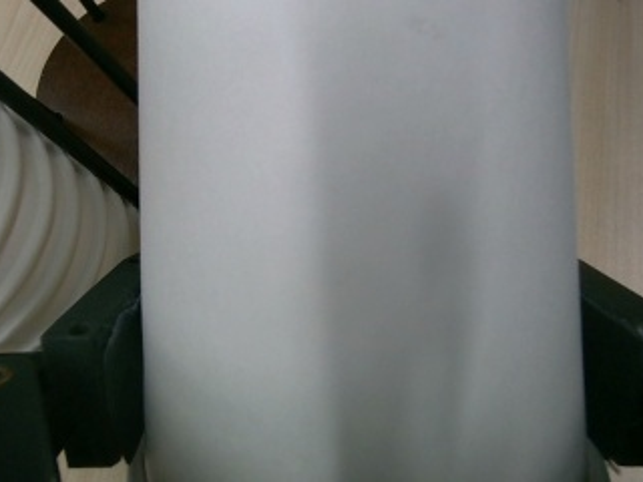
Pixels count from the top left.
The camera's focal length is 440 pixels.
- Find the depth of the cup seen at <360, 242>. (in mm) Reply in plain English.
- From the viewpoint of this photo, the cup seen at <360, 242> is 53 mm away.
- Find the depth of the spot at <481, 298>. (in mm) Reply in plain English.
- From the viewpoint of this photo, the spot at <481, 298> is 56 mm away.
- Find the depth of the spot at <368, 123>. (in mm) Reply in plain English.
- From the viewpoint of this photo, the spot at <368, 123> is 52 mm away.
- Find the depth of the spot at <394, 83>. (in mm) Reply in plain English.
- From the viewpoint of this photo, the spot at <394, 83> is 52 mm away.
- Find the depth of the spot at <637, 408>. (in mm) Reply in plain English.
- From the viewpoint of this photo, the spot at <637, 408> is 62 mm away.
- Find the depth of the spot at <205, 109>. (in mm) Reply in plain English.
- From the viewpoint of this photo, the spot at <205, 109> is 55 mm away.
